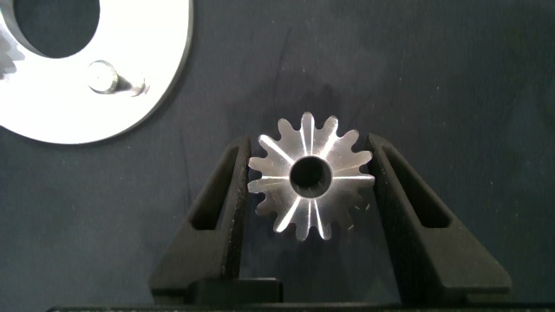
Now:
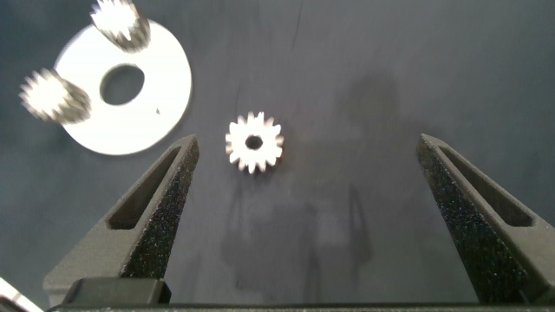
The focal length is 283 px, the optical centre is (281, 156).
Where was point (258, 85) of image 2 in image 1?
[322, 42]
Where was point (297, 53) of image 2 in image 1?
out of view
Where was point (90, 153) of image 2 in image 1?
[16, 135]
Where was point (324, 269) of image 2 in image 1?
out of view
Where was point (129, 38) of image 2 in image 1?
out of view
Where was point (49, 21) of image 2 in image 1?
out of view
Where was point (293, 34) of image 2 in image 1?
out of view
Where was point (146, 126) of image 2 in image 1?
[109, 102]
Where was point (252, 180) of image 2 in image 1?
hidden
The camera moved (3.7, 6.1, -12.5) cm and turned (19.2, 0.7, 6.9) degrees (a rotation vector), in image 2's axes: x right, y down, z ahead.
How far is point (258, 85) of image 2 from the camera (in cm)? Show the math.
Same point in image 1: (322, 42)
Lens distortion: small
Corrected for the turn = (322, 42) rotated by (-19.2, -0.7, -6.9) degrees = (308, 139)
Shift in y = 139 - 85 = 54 px
Pixels from centre = 139 - 156 = -17 px
Depth = (focal length * move down - pixels from centre * move ahead) / shift = (283 * 6.1 - (-17) * (-12.5)) / 54 = (1726.3 - 212.5) / 54 = 1513.8 / 54 = 28.0 cm
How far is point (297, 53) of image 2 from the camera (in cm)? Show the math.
Same point in image 1: out of view, so can't triangulate
Depth ~ 28.3 cm
